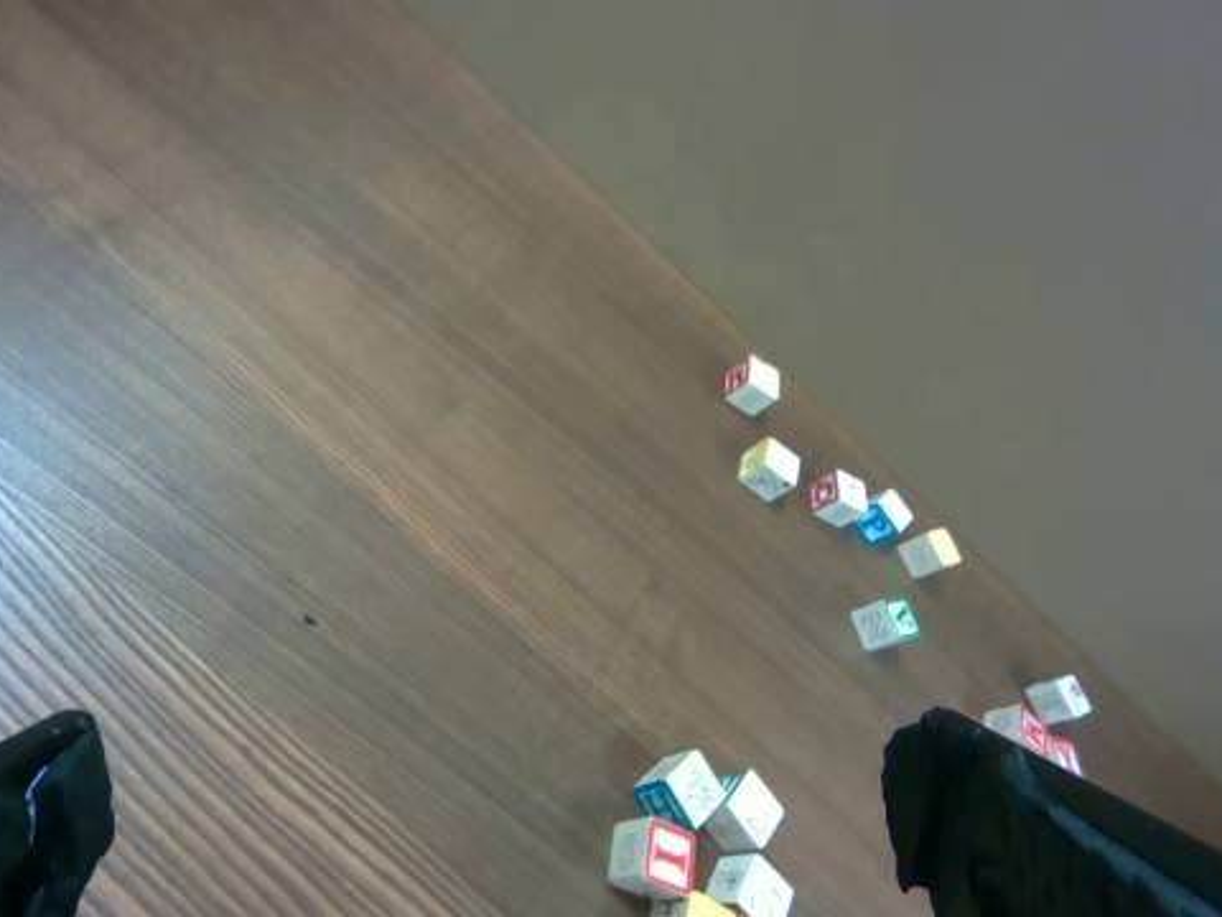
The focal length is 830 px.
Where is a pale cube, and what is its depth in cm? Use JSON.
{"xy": [678, 790], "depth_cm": 41.8}
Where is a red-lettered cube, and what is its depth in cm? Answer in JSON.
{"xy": [655, 849], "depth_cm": 39.6}
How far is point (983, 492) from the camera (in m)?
0.699
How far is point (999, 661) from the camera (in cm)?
66.8
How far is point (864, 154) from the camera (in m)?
0.582
